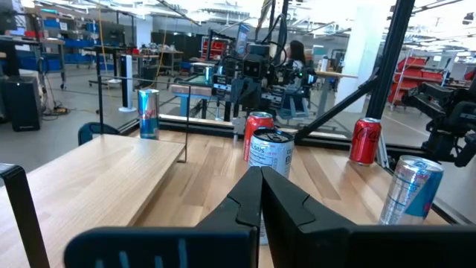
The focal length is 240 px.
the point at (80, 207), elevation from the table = 0.0 inches
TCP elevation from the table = 6.7 inches
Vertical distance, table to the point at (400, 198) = 3.1 inches
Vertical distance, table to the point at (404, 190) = 3.6 inches
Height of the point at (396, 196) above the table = 3.1 inches
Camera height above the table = 8.7 inches
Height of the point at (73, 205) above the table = 0.0 inches
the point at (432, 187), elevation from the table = 4.3 inches
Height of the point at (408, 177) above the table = 4.4 inches
